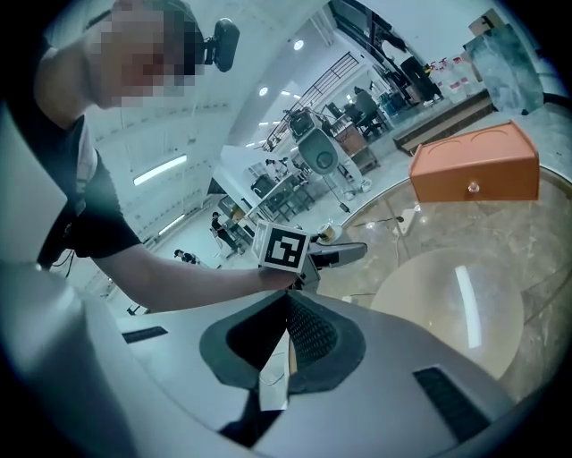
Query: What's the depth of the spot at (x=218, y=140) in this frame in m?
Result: 3.14 m.
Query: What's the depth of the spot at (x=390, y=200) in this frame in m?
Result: 0.38 m.
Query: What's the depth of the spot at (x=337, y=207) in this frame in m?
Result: 1.75 m.
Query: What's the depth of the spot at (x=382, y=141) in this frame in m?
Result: 1.69 m.
